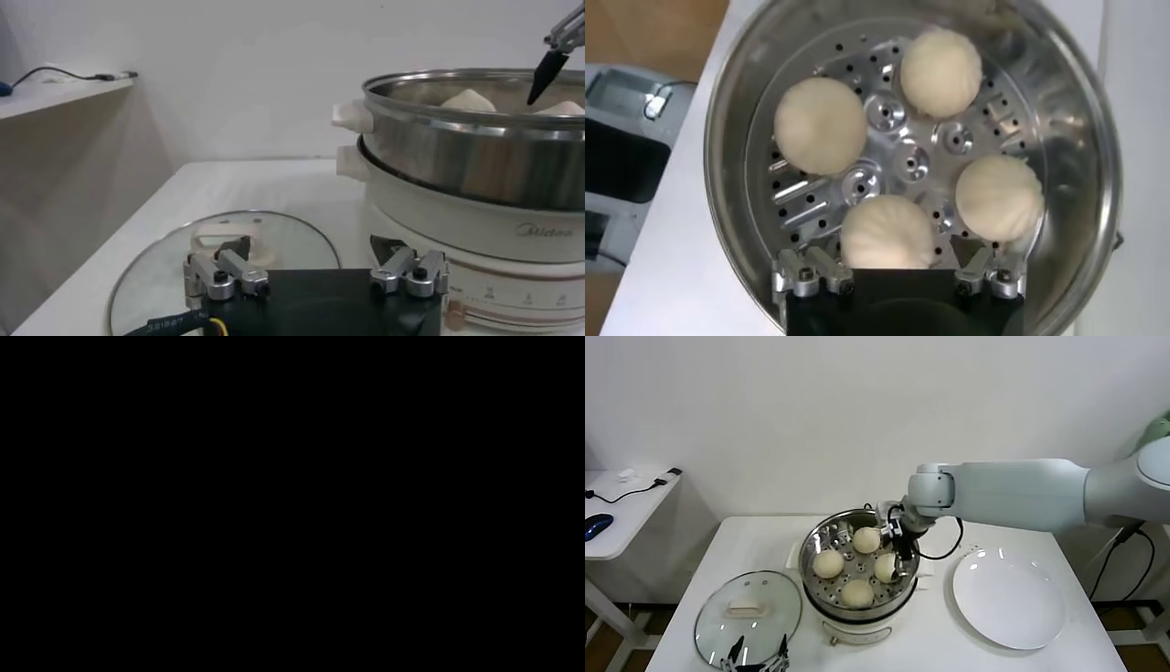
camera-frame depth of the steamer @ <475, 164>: 9 inches
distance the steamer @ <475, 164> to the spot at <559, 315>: 7 inches
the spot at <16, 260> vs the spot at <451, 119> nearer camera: the spot at <451, 119>
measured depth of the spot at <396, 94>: 17 inches
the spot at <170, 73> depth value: 26 inches
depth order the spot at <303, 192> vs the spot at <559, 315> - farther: the spot at <303, 192>
